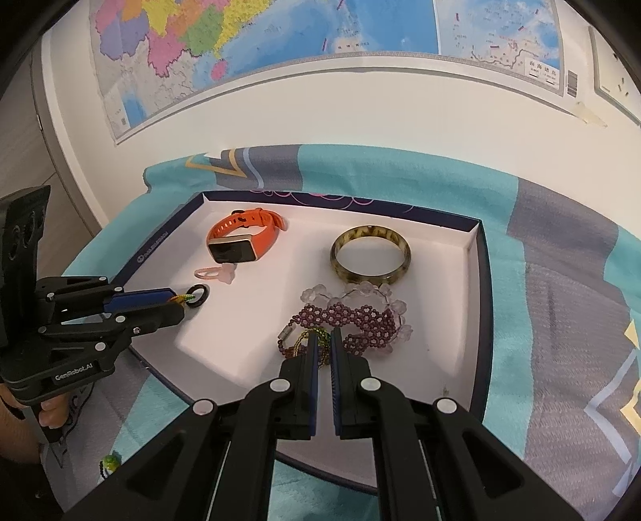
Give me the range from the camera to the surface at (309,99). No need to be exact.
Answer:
approx. 23 centimeters
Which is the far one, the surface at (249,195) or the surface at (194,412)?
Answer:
the surface at (249,195)
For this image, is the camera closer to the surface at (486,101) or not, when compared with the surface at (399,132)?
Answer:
yep
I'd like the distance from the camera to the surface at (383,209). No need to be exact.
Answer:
approx. 19 centimeters
